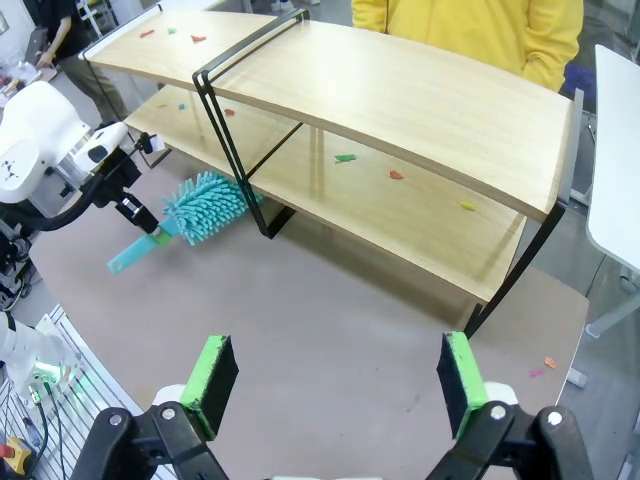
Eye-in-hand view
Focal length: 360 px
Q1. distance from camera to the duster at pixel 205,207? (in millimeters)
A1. 542

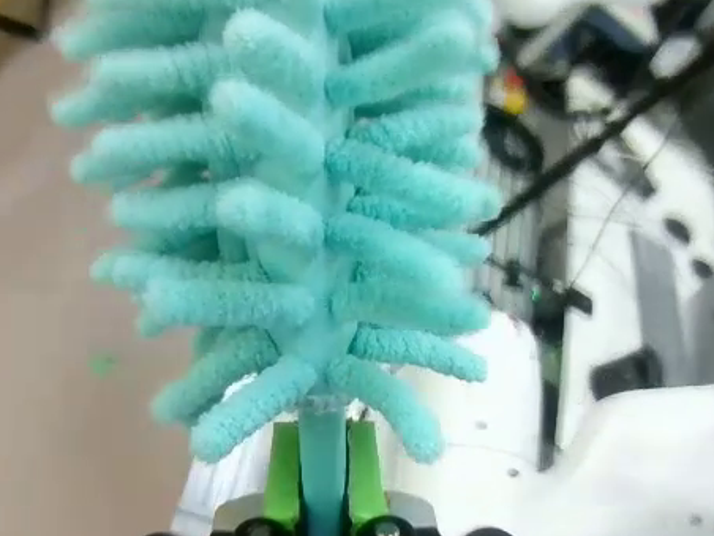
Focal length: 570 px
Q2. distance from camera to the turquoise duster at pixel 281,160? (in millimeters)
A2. 83

